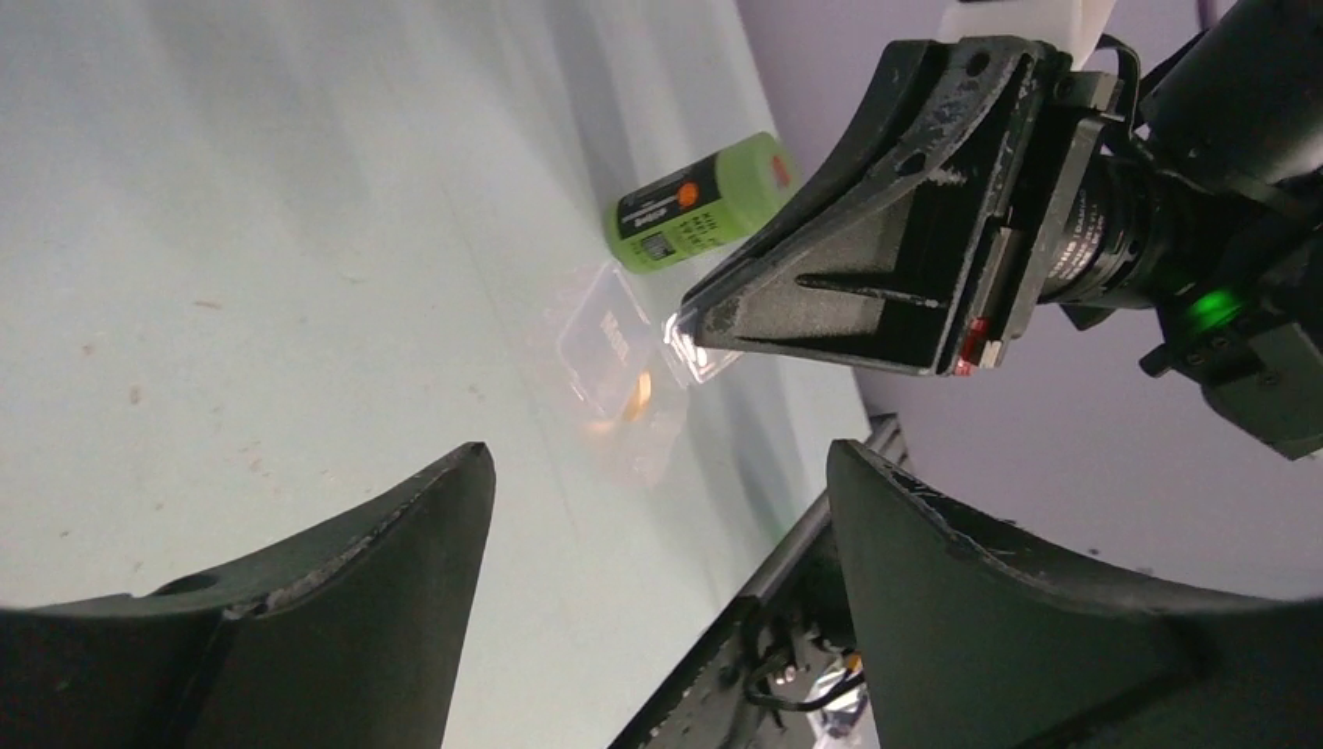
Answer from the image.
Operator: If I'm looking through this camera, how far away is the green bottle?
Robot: 36.5 centimeters
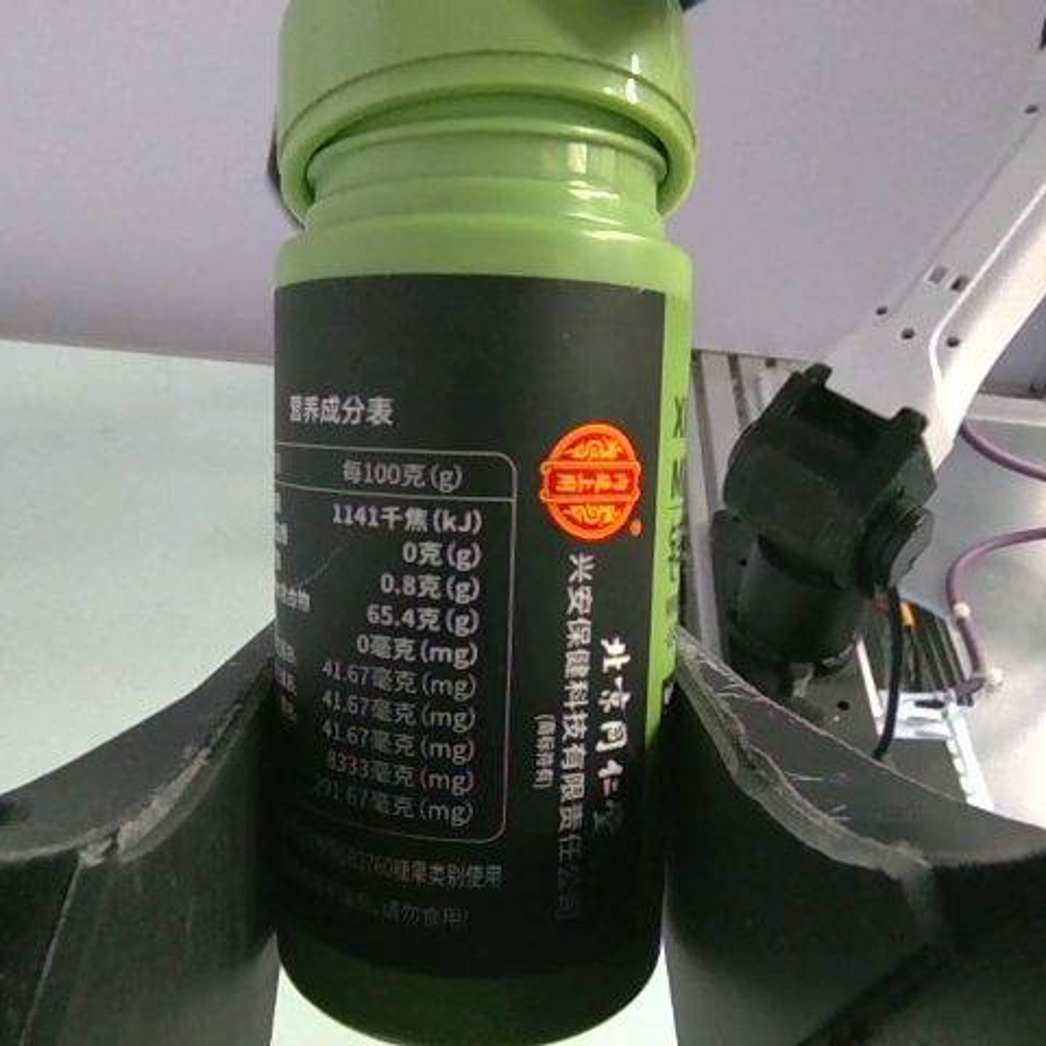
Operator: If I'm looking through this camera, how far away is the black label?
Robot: 9.6 centimeters
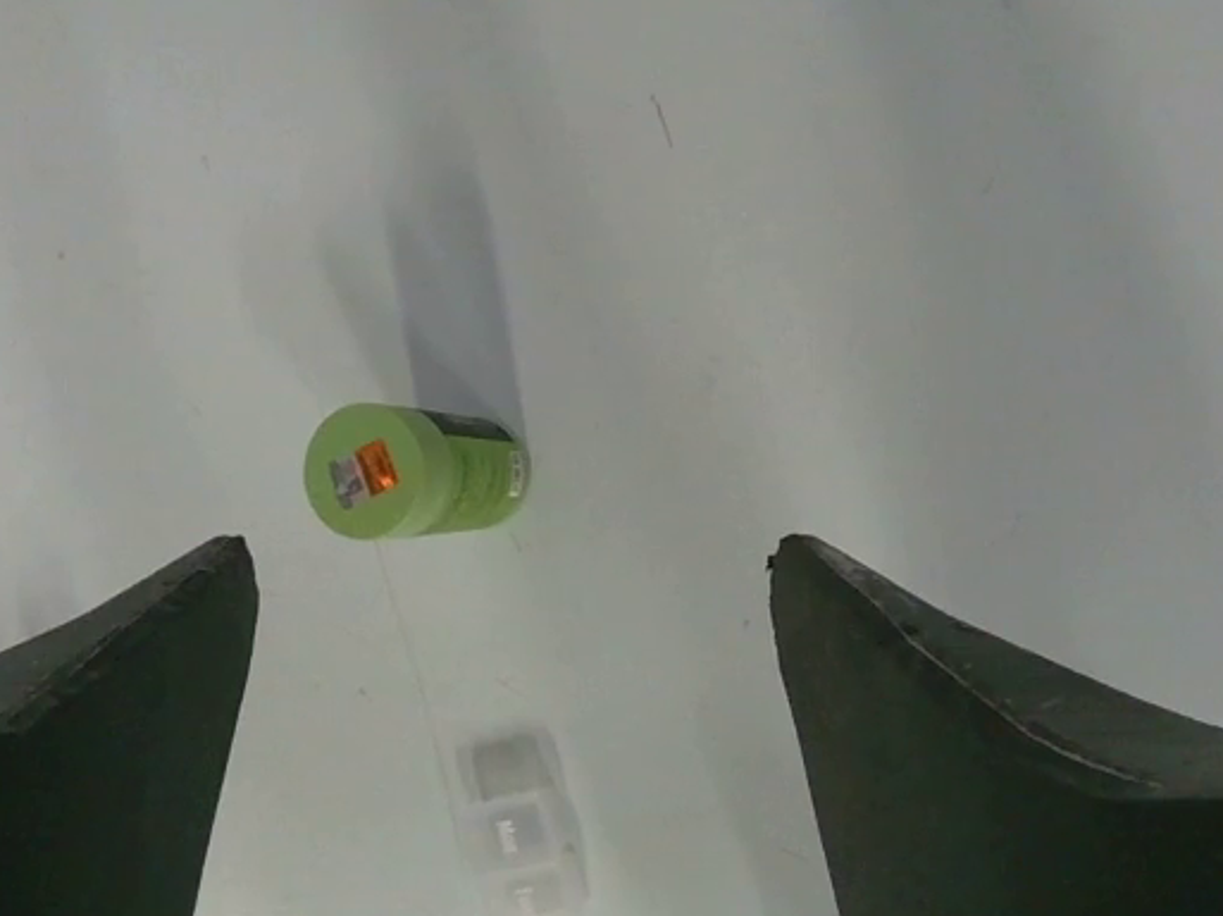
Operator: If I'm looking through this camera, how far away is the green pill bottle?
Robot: 35.7 centimeters
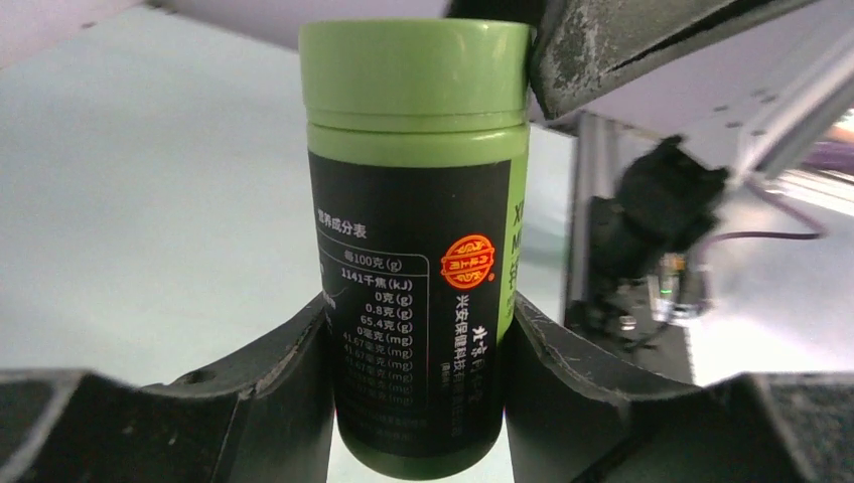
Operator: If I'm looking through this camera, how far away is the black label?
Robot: 8.6 centimeters
